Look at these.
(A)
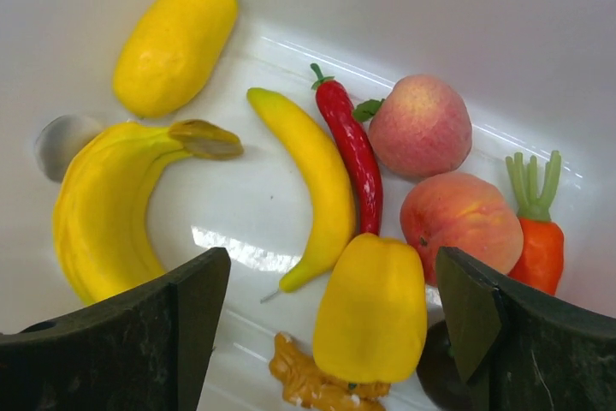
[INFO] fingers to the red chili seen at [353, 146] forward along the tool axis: 12.3 centimetres
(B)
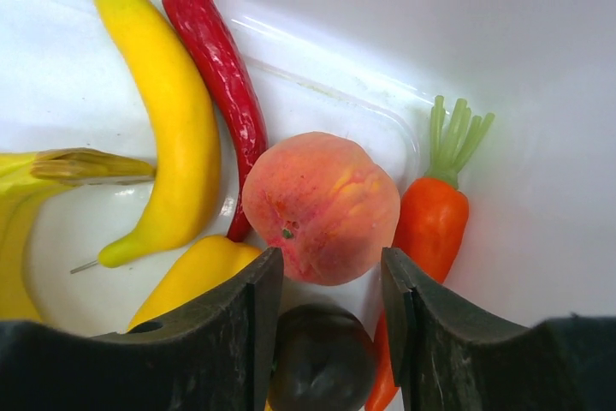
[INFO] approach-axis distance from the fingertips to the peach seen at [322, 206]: 1.8 centimetres
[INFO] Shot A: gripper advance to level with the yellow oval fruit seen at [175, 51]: 17.8 centimetres
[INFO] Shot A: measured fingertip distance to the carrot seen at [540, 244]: 16.5 centimetres
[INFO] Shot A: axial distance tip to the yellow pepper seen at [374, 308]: 1.0 centimetres
